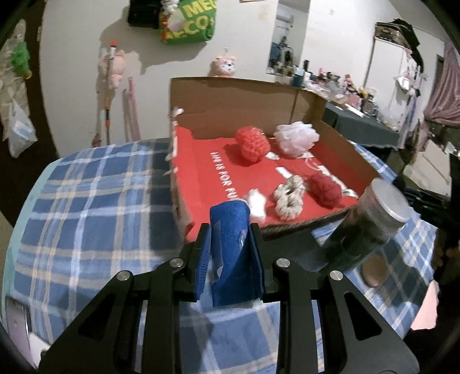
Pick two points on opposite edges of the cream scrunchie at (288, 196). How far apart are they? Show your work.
True size: about 4.3 cm
Edge pixels: (273, 198), (303, 198)
Size in pixels = 303 - 273 = 30 px
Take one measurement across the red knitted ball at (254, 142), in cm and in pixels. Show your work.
True size: about 5.5 cm
Edge pixels: (239, 150), (266, 137)
Size in pixels = sqrt((266 - 239)^2 + (150 - 137)^2) = 30 px
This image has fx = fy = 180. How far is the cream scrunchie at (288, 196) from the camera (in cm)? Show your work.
Distance = focal length * true size / size in pixels = 180 * 4.3 / 30 = 25.8 cm
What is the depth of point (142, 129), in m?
1.15
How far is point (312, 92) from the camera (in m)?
0.36
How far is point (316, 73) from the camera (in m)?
1.20
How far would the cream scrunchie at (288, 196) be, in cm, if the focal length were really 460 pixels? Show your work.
Distance = focal length * true size / size in pixels = 460 * 4.3 / 30 = 65.9 cm
